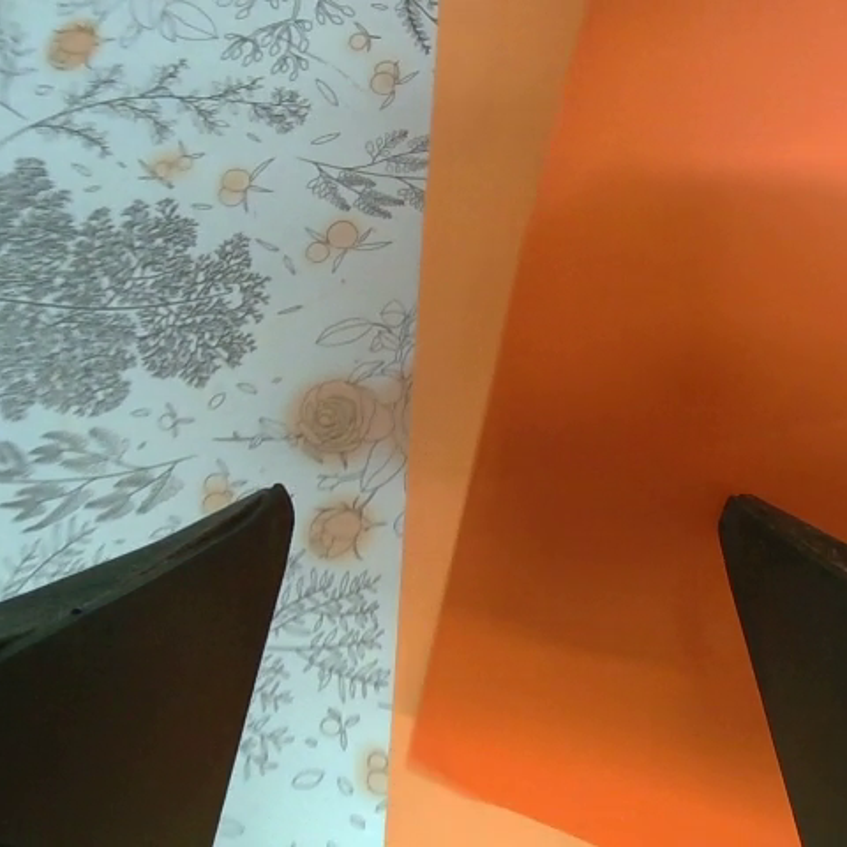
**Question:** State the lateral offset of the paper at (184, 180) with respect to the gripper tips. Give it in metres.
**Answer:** From here, 0.12 m to the left.

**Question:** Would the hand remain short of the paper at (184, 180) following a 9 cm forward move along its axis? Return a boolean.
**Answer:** true

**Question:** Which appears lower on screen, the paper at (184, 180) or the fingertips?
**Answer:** In the photo, the fingertips appear lower than the paper at (184, 180).

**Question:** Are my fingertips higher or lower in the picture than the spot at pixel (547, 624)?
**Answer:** In the picture, the fingertips appear higher than the spot at pixel (547, 624).

